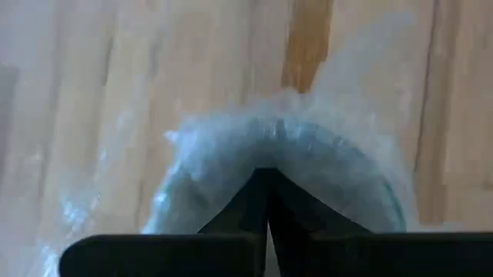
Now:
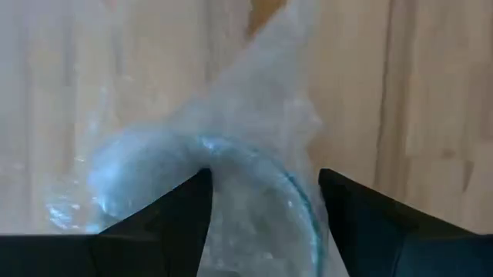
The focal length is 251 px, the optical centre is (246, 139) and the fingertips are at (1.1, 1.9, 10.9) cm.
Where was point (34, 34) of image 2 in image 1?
[73, 34]
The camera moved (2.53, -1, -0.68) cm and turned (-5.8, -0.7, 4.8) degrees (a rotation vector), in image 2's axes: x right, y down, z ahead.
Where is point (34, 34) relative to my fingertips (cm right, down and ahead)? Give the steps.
Match in image 1: (73, 34)
Lens distortion: small
Corrected for the turn = (73, 34) rotated by (5.8, 0.7, -4.8) degrees = (60, 19)
Parallax in x = 60 - 34 = 26 px
Pixels from centre = 60 - 246 = -186 px
Depth = (focal length * move right - pixels from centre * move ahead) / parallax = (251 * 2.53 - (-186) * (-0.68)) / 26 = (635.03 - 126.48) / 26 = 508.55 / 26 = 19.6 cm
Right of the camera: about -16.8 cm
Down from the camera: about -8.3 cm
Offset = (right, down, depth) - fingertips = (-16.8, -8.3, 19.6) - (1.1, 1.9, 10.9) = (-17.9, -10.2, 8.7) cm
If I closed now, would that point be between the fingertips? no
